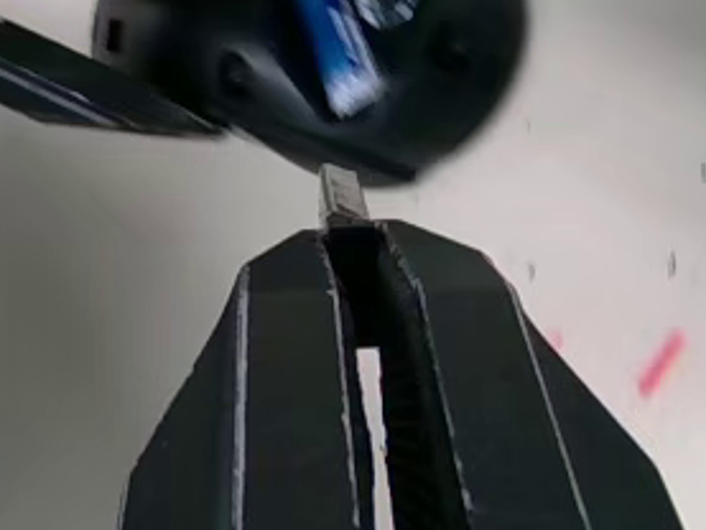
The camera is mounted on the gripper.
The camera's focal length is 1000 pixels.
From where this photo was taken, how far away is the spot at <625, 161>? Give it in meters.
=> approximately 0.185 meters
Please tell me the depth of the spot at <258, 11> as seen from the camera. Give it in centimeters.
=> approximately 19.9 centimeters
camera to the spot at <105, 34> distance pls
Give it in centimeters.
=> approximately 22.2 centimeters
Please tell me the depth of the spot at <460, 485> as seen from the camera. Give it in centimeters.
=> approximately 6.5 centimeters
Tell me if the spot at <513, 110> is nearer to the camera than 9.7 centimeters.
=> no
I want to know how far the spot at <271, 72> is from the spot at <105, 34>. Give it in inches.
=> approximately 1.9 inches
